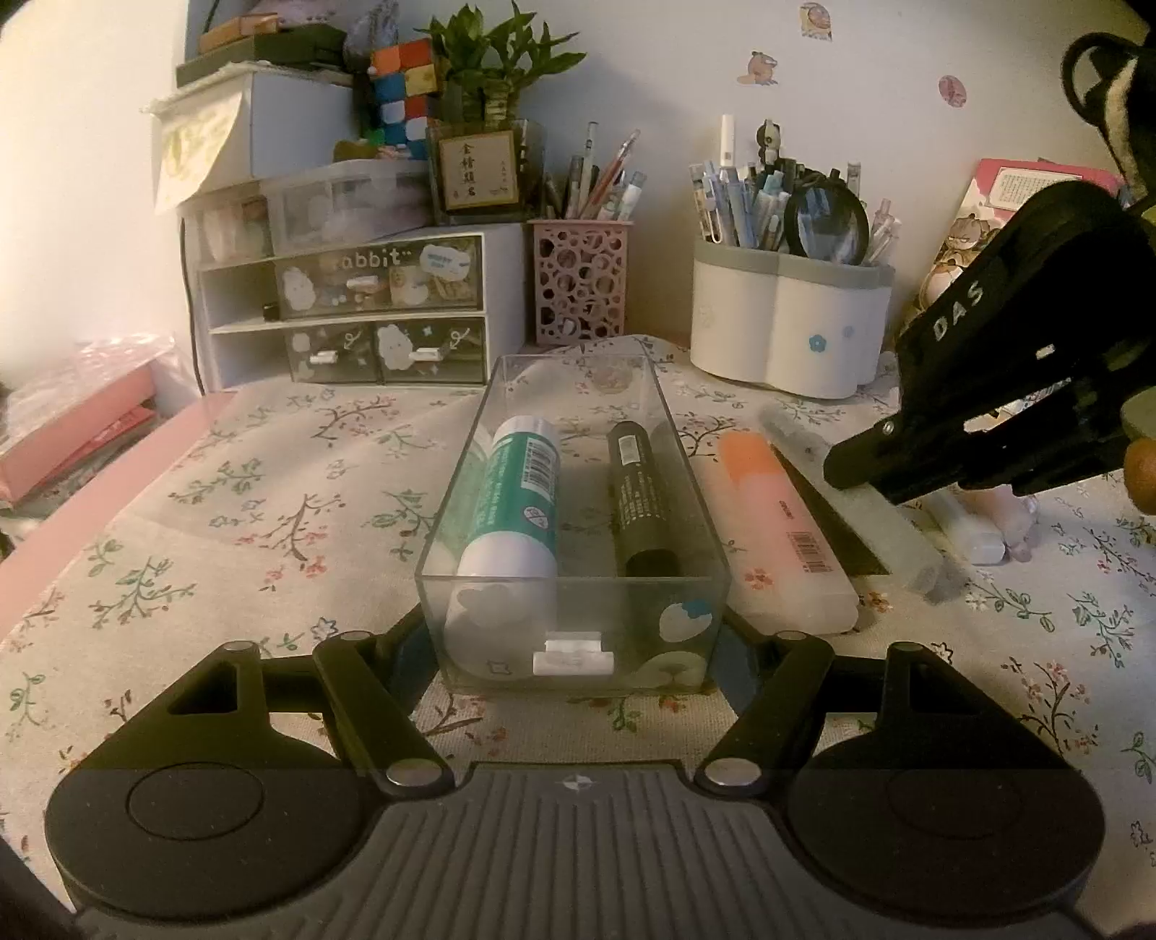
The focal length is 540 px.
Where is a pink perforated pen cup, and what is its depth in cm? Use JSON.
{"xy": [581, 283], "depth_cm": 37.8}
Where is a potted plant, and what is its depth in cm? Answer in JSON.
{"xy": [499, 73], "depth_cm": 30.6}
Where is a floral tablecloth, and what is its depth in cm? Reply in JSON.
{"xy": [288, 506], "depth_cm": 21.1}
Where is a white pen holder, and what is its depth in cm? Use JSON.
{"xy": [787, 325], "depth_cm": 30.0}
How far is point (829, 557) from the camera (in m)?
0.17
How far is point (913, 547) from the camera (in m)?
0.16
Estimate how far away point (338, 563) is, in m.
0.18
